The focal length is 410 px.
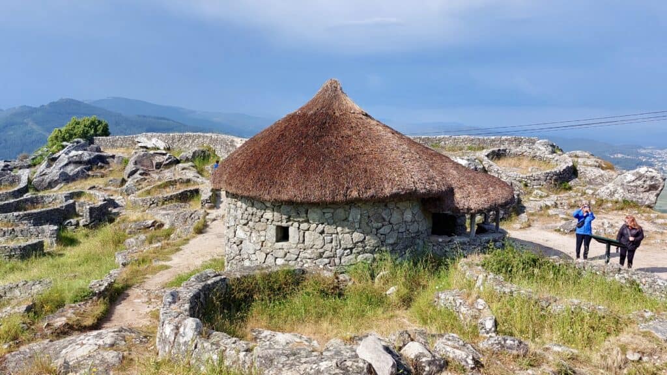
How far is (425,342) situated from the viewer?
5.34 meters

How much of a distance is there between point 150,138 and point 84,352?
32624mm

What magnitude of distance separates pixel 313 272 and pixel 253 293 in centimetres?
134

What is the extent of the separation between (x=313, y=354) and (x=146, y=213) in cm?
1622

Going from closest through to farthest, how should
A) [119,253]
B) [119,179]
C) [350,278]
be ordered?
1. [350,278]
2. [119,253]
3. [119,179]

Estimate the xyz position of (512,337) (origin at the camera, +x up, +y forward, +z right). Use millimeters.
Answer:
(-1895, 5156, 2265)

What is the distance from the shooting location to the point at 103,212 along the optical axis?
18.7m

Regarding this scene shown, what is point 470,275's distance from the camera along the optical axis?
7.97 m

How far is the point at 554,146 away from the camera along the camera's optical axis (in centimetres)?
2672

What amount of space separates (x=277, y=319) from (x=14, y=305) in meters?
5.66

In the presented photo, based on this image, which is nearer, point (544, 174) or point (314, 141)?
point (314, 141)

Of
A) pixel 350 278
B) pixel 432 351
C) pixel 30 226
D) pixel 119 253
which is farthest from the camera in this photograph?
pixel 30 226

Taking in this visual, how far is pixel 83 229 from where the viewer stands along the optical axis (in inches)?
698

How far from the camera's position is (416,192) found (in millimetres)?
8883

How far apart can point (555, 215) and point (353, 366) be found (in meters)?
14.4

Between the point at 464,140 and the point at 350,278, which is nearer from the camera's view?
the point at 350,278

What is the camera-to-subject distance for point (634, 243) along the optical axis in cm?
928

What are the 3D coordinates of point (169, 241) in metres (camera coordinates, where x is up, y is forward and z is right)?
(-1.92, 14.45, -5.80)

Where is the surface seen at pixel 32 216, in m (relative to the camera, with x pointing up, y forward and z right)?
(-1.24, 17.53, -12.90)

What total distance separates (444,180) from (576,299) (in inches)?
157

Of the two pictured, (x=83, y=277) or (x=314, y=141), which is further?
(x=83, y=277)

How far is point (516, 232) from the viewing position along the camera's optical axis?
14.7 metres

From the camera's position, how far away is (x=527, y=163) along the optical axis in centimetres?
2292
